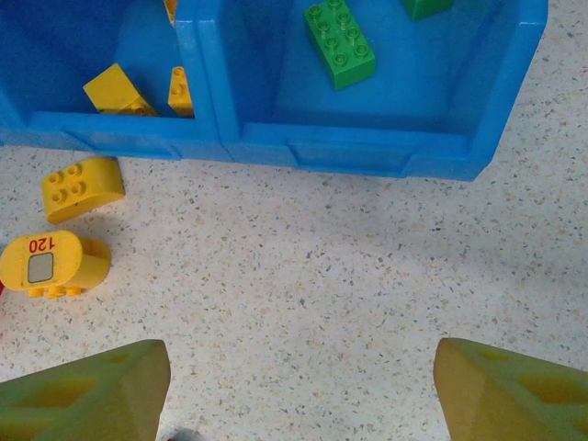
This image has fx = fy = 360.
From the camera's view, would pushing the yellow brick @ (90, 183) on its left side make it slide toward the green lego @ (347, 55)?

yes

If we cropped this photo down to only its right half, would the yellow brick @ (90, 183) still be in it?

no

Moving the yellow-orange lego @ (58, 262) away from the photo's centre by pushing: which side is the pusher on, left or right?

right

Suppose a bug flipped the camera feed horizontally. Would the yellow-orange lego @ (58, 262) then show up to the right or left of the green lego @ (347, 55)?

right

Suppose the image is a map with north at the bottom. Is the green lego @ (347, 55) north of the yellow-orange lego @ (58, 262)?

no

